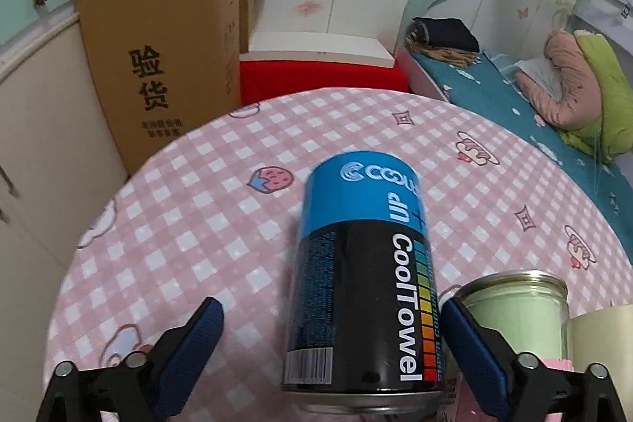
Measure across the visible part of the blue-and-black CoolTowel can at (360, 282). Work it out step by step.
True size ~ 5.6 cm
Opposite edges: (294, 278), (435, 287)
Apparent size = sqrt((435 - 294)**2 + (287 - 278)**2) = 141 px
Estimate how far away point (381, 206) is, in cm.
11.7
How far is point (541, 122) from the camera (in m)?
1.019
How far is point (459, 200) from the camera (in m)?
0.219
